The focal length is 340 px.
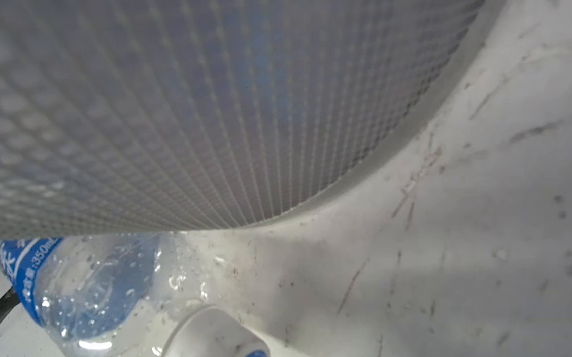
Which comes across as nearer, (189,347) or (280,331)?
(189,347)

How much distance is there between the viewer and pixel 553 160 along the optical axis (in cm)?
9.8

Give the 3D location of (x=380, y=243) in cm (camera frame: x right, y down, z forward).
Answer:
(3.1, 2.1, 11.9)

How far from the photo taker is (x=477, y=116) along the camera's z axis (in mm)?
109

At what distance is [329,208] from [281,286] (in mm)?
36

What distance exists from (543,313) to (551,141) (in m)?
0.042

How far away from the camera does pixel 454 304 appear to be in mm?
106

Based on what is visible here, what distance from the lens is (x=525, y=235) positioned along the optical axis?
3.91 inches

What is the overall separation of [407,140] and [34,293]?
14.6 centimetres

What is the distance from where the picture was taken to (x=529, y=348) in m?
0.096

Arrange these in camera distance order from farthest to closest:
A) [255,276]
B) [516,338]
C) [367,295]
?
[255,276] > [367,295] > [516,338]

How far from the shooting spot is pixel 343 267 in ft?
0.409

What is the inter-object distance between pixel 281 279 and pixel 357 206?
0.042m

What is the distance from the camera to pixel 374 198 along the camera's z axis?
0.400 ft

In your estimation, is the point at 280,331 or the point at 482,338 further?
the point at 280,331

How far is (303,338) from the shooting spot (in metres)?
0.129

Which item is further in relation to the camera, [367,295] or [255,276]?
[255,276]

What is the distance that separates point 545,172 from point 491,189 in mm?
12

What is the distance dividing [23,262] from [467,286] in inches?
6.28

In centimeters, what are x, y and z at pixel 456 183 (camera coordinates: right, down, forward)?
(5.0, 0.2, 10.9)

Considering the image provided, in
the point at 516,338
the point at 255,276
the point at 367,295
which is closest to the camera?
the point at 516,338

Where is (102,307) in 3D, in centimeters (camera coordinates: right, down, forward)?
(-6.6, 4.3, 11.4)

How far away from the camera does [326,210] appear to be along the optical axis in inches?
5.17
